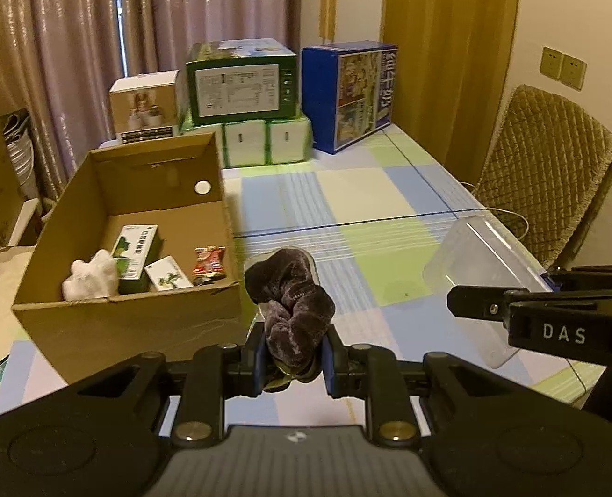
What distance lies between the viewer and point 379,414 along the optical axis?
0.220 feet

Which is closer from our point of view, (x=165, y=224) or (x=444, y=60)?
(x=165, y=224)

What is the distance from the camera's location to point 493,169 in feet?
3.42

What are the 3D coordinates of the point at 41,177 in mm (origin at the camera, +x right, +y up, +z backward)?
(-1366, 365, -1402)

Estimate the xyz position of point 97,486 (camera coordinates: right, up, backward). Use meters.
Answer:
(-0.033, -0.039, -0.039)

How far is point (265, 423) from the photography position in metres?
0.31

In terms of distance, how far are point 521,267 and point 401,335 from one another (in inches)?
9.49

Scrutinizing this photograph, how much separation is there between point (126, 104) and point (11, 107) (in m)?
1.36

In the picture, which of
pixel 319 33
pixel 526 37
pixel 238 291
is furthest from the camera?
pixel 319 33

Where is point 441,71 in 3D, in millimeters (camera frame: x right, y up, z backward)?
(409, 529, -897)

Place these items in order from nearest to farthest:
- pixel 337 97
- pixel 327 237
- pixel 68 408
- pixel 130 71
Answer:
pixel 68 408, pixel 327 237, pixel 337 97, pixel 130 71

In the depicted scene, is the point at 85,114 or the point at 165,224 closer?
the point at 165,224

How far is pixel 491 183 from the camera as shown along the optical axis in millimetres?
1062

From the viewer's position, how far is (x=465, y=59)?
887 millimetres

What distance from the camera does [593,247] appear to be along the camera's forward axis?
76.8cm

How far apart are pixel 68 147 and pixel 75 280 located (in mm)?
1539

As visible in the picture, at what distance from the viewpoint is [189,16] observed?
1.26 m

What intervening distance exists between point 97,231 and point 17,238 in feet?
3.00

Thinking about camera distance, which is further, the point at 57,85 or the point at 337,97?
the point at 57,85

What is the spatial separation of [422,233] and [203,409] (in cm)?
53.2

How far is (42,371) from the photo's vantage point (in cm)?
30.8

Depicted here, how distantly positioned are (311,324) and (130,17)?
1.63 meters

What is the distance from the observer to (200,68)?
1.791 ft
